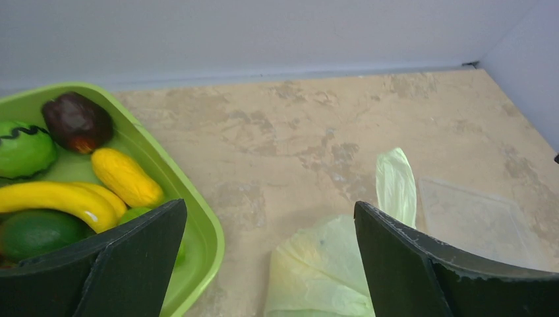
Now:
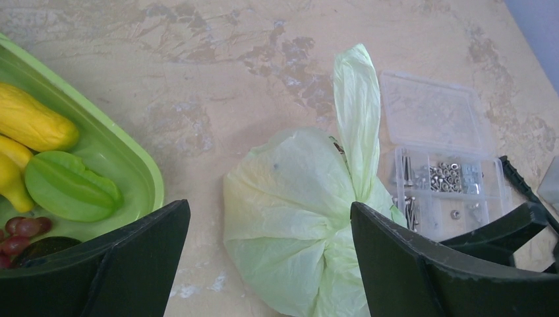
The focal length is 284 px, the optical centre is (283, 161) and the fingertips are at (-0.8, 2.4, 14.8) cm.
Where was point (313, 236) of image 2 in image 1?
[352, 311]
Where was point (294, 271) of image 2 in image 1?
out of view
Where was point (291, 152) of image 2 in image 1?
[337, 230]
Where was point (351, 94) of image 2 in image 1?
[390, 186]
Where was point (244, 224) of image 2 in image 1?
[287, 294]
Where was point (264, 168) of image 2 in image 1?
[311, 243]
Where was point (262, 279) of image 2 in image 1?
out of view
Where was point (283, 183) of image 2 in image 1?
[327, 258]
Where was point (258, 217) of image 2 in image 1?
[302, 287]
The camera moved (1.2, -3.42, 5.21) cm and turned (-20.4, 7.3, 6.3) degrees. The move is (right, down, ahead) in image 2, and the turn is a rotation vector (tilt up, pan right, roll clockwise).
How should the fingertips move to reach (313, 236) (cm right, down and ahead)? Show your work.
Match in image 1: (352, 311)
Lens distortion: small
With the camera's turn undone = (352, 311) rotated by (20.4, -7.3, -6.3) degrees = (318, 191)
Disparity in y = 191 - 236 = -45 px
Pixels from centre = 191 - 161 = 30 px
Depth = (focal length * move down - pixels from centre * move ahead) / disparity = (284 * (-3.42) - 30 * 5.21) / (-45) = (-971.28 - 156.3) / (-45) = -1127.58 / (-45) = 25.1 cm
Right of the camera = (x - centre x) * depth / focal length = (313 - 283) * 25.1 / 284 = 2.7 cm
Down from the camera = (y - centre y) * depth / focal length = (236 - 161) * 25.1 / 284 = 6.6 cm
From the fingertips = (right, down, depth) - fingertips = (2.7, 6.6, 25.1) - (-0.8, 2.4, 14.8) = (3.5, 4.2, 10.3) cm
Would closing now pinch that exact spot? no
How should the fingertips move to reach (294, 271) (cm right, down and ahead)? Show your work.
Match in image 1: out of view, so can't triangulate
Estimated depth: about 26.2 cm
Right of the camera = (x - centre x) * depth / focal length = (294 - 283) * 26.2 / 284 = 1.0 cm
Down from the camera = (y - centre y) * depth / focal length = (271 - 161) * 26.2 / 284 = 10.1 cm
From the fingertips = (right, down, depth) - fingertips = (1.0, 10.1, 26.2) - (-0.8, 2.4, 14.8) = (1.8, 7.7, 11.4) cm
Would closing now pinch that exact spot? no
